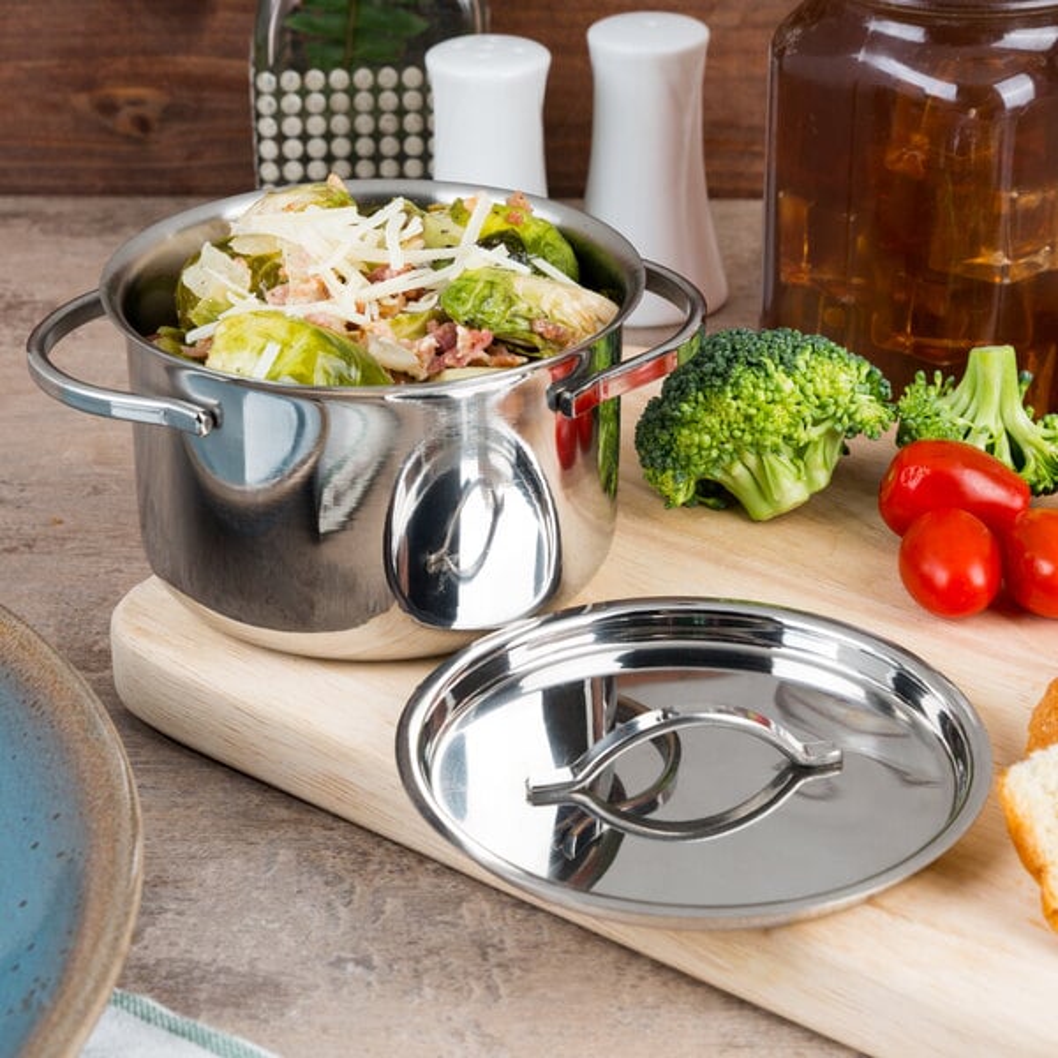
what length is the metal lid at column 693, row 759 About 11.8 cm, I think.
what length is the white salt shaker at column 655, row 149 About 8.5 cm, I think.
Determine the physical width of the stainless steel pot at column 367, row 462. Probably around 11.9 cm.
